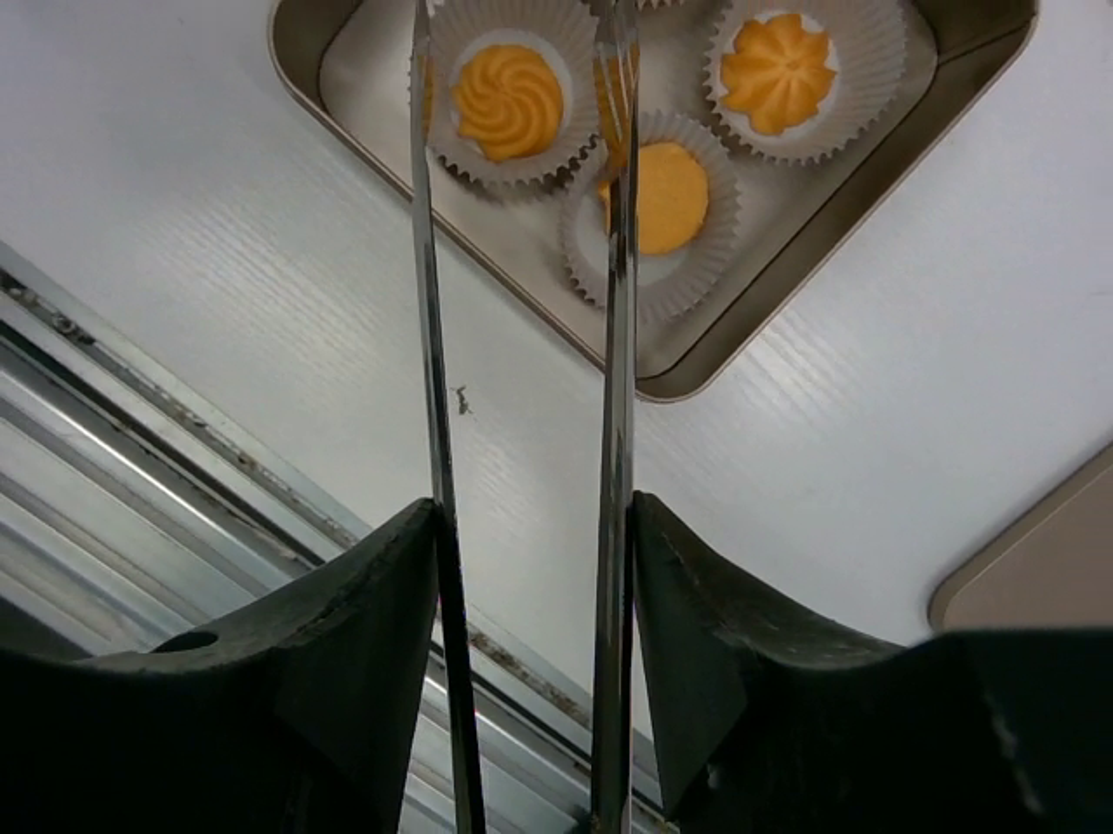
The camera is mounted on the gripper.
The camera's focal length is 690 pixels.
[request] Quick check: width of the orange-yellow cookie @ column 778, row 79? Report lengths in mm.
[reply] 41 mm
